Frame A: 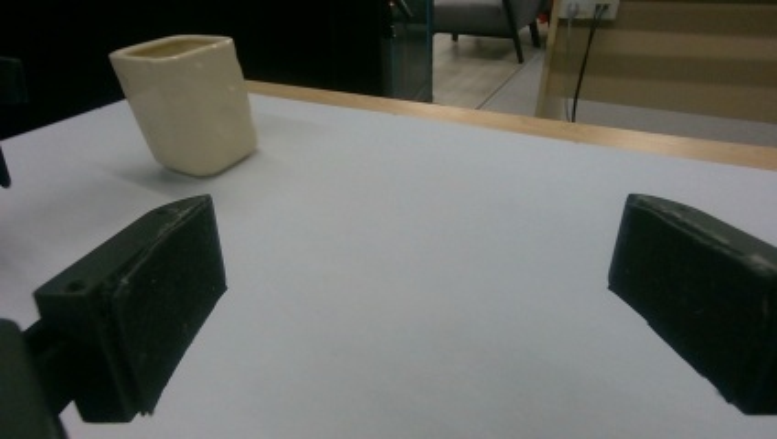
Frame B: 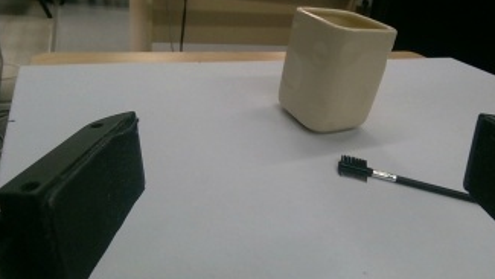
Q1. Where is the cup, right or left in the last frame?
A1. right

